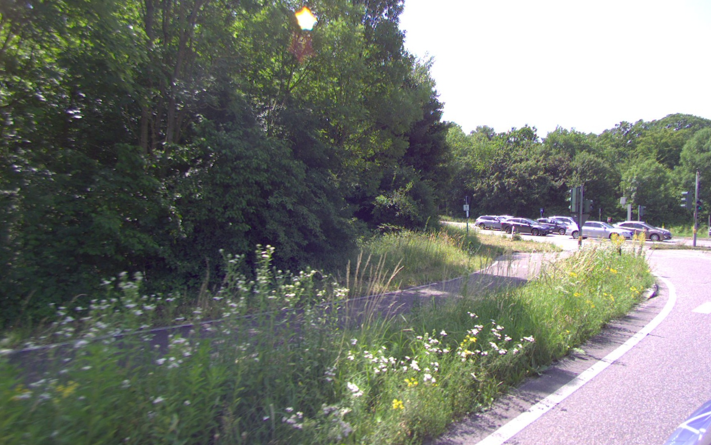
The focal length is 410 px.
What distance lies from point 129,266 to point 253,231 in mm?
2473

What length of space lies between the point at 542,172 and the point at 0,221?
205 feet

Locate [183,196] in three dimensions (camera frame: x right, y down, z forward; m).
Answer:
(-3.13, -0.46, 7.51)

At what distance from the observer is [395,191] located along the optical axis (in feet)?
61.3

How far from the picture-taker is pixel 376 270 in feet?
37.5

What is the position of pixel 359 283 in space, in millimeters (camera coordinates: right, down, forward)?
(101, 1475, 10197)

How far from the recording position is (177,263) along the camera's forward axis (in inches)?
317

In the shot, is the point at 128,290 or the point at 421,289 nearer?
the point at 128,290

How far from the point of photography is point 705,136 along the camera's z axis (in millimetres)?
54829

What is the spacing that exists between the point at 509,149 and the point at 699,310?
6567 centimetres

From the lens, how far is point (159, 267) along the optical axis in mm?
8305

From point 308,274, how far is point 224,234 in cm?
203

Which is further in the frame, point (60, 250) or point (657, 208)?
point (657, 208)

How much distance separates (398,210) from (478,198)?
49.9m

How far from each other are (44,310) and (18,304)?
0.46m

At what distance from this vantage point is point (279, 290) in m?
9.11

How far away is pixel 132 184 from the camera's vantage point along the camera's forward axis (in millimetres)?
7546

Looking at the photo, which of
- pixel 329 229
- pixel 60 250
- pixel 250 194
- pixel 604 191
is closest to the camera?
pixel 60 250

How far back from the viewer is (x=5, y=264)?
21.6 ft

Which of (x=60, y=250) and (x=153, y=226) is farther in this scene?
(x=153, y=226)

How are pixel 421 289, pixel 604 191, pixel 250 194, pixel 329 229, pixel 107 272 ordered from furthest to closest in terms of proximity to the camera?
pixel 604 191 → pixel 329 229 → pixel 421 289 → pixel 250 194 → pixel 107 272

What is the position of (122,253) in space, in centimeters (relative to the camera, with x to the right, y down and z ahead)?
(-423, 54, 750)

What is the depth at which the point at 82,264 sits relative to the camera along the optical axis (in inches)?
285
